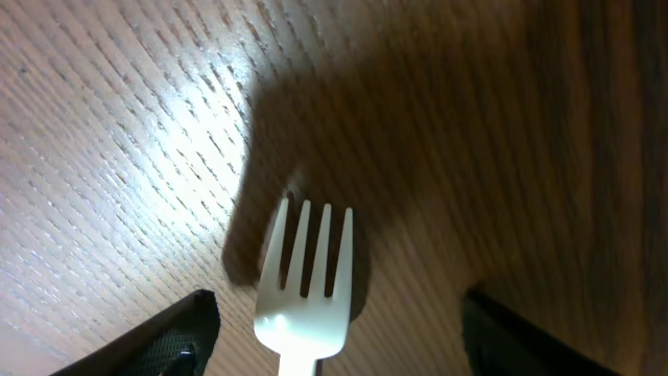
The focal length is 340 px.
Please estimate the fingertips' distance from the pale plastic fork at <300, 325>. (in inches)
0.4 inches
